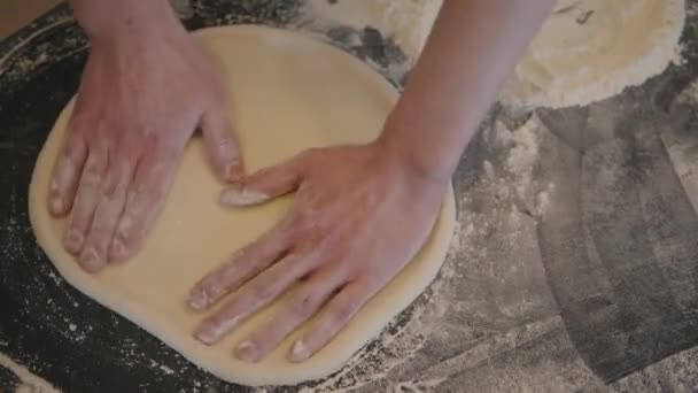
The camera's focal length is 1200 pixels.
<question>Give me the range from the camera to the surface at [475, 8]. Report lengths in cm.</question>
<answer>82.6</answer>
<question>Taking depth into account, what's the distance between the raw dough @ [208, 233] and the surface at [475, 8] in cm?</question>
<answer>27.7</answer>
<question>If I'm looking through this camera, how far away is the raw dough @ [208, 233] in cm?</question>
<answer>93.7</answer>
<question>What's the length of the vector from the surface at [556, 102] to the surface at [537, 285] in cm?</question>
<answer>18.0</answer>
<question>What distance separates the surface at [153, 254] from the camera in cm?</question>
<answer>92.9</answer>
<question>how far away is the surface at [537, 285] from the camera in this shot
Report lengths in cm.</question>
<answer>96.2</answer>
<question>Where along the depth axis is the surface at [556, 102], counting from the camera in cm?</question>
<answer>105.0</answer>
